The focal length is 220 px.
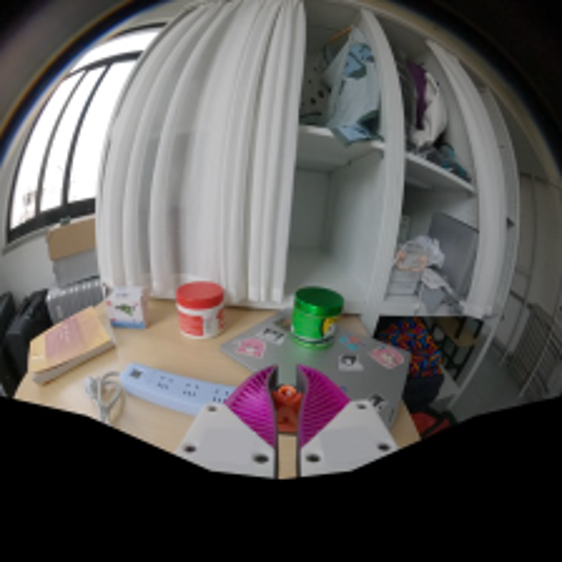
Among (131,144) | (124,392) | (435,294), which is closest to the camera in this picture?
(124,392)

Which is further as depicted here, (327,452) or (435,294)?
(435,294)

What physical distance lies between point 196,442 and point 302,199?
113.1cm

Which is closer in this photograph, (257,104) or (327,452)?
(327,452)

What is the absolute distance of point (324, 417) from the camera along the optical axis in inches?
3.36

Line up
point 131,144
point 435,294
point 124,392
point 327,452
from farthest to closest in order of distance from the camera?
point 435,294 > point 131,144 > point 124,392 > point 327,452

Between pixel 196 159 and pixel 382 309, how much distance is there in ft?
1.945

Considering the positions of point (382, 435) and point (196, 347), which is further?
point (196, 347)

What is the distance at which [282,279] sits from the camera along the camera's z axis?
1.528 ft

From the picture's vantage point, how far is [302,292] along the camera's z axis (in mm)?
403

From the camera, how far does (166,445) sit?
176mm

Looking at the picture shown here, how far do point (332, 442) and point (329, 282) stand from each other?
608 millimetres

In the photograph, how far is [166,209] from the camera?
0.416 m

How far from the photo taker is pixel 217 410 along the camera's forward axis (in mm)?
88

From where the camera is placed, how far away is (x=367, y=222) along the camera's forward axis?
600 millimetres

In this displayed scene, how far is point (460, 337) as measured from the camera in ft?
3.080

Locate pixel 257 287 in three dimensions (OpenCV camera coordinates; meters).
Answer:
(-0.051, 0.014, 0.463)

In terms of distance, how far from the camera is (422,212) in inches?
32.19

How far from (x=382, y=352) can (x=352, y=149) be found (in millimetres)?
523

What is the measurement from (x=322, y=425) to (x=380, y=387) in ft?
0.881

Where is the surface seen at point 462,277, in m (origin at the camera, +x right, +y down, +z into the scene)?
(0.534, -0.009, 0.476)

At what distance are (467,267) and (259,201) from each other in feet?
1.958

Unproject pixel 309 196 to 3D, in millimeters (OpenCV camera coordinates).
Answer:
(147, -431, 1072)
